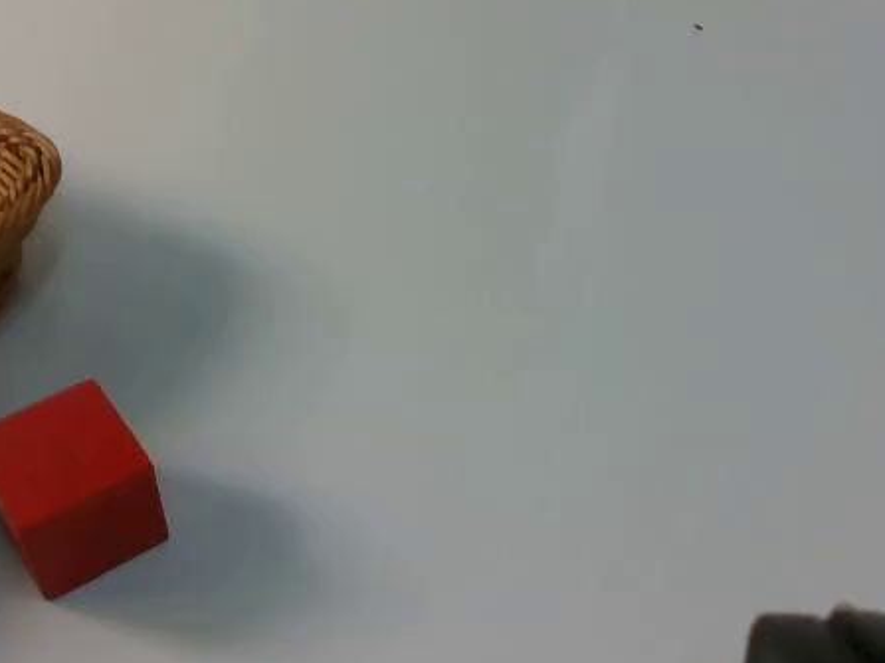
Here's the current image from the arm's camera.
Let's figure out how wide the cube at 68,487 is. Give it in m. Around 0.053 meters across.
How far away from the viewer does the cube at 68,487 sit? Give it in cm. About 41.1 centimeters from the camera.
